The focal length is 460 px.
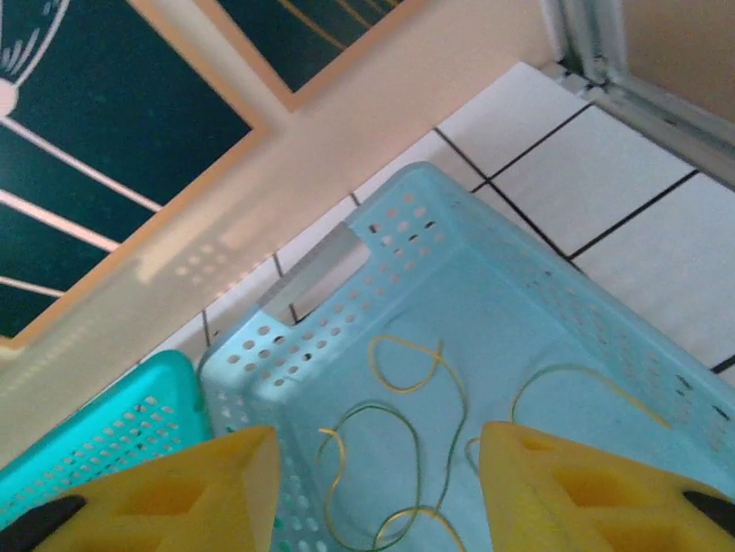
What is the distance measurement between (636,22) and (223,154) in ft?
1.125

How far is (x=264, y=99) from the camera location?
35.6 centimetres

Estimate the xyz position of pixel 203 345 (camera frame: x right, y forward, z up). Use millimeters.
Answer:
(-162, 449, -64)

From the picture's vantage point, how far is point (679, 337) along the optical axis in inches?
9.51

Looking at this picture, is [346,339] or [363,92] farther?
[363,92]

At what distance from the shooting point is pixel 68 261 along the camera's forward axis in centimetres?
39.1

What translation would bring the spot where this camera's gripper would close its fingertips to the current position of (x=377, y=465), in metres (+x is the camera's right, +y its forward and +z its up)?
(0.004, 0.198, -0.084)

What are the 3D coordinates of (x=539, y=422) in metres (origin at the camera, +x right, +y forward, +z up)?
(0.097, 0.253, -0.079)

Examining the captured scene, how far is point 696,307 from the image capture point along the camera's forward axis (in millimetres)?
244

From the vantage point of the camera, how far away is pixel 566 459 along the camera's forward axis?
73 millimetres

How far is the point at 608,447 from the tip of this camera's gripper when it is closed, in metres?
0.191

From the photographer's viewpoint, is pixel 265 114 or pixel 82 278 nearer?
pixel 265 114

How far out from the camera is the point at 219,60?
0.326m

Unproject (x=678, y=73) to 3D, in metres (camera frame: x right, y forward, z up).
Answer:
(0.232, 0.335, 0.155)

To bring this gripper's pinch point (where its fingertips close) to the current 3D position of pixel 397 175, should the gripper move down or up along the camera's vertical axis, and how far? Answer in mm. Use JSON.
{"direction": "up", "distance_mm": 102}

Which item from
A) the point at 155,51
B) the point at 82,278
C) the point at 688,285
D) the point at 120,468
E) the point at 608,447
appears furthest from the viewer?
the point at 82,278

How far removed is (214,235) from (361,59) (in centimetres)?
20.2

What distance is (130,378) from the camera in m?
0.301

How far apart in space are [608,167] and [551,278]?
13.9 cm

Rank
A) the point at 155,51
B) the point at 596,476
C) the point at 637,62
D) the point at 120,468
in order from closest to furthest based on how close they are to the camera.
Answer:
1. the point at 596,476
2. the point at 155,51
3. the point at 120,468
4. the point at 637,62

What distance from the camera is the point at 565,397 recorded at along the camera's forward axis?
0.828 feet

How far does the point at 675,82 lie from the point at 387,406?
1.063 ft

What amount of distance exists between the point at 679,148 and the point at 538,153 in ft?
0.300

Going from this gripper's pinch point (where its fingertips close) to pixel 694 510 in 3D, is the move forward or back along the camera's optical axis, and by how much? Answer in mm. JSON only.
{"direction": "back", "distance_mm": 35}

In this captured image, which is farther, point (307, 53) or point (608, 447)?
point (307, 53)

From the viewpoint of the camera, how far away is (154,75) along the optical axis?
12.53 inches

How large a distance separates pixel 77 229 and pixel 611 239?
0.406 meters
